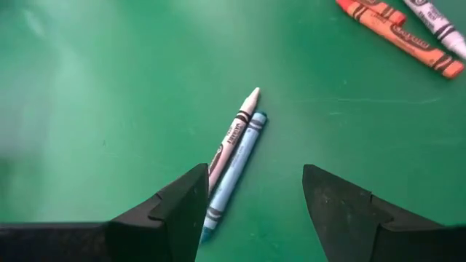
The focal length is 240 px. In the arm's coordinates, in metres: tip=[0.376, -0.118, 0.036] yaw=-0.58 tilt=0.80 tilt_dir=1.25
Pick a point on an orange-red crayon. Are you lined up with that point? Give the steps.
Orange-red crayon: at (432, 57)
Going straight down, the gripper lands at: (268, 188)
Gap right in the picture ≈ 0.101 m
Gap up in the picture ≈ 0.066 m
Picture right, in the arm's axes = (cos(yaw), sin(yaw)) = (cos(-0.58), sin(-0.58)) = (0.836, -0.548)
Picture up, in the arm's axes = (-sin(yaw), cos(yaw)) = (0.548, 0.836)
Move = gap right * picture right + gap up * picture up = 0.101 * (0.836, -0.548) + 0.066 * (0.548, 0.836) = (0.121, 0.000) m
New position = tip + move = (0.376, -0.118) + (0.121, 0.000) = (0.497, -0.118) m
Distance to move = sqrt(0.121^2 + 0.000^2) = 0.121 m
Lined up (within 0.02 m)? 0.121 >= 0.02, so no
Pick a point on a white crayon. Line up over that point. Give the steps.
White crayon: at (435, 21)
Going straight down, the gripper lands at: (268, 188)
Gap right in the picture ≈ 0.109 m
Gap up in the picture ≈ 0.091 m
Picture right, in the arm's axes = (cos(yaw), sin(yaw)) = (cos(-0.58), sin(-0.58)) = (0.836, -0.548)
Picture up, in the arm's axes = (-sin(yaw), cos(yaw)) = (0.548, 0.836)
Move = gap right * picture right + gap up * picture up = 0.109 * (0.836, -0.548) + 0.091 * (0.548, 0.836) = (0.141, 0.016) m
New position = tip + move = (0.376, -0.118) + (0.141, 0.016) = (0.517, -0.102) m
Distance to move = sqrt(0.141^2 + 0.016^2) = 0.142 m
Lined up to begin with (within 0.02 m)? 0.142 >= 0.02, so no
